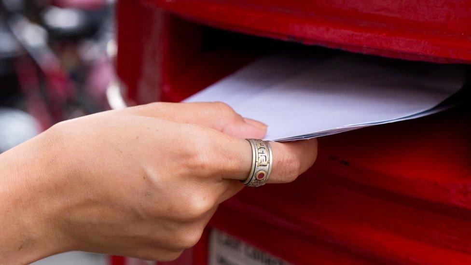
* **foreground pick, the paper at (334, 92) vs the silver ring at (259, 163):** silver ring
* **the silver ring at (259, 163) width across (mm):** 8
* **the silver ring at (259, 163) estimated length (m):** 0.02
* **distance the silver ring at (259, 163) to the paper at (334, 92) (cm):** 7
